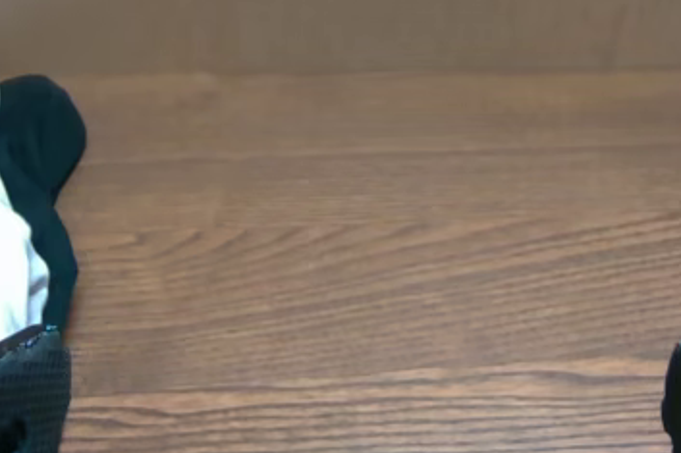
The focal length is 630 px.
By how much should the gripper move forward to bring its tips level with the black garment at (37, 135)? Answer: 0.332 meters
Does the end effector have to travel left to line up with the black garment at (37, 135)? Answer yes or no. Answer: Yes
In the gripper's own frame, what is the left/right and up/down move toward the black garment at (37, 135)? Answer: 0.241 meters to the left, 0.122 meters down
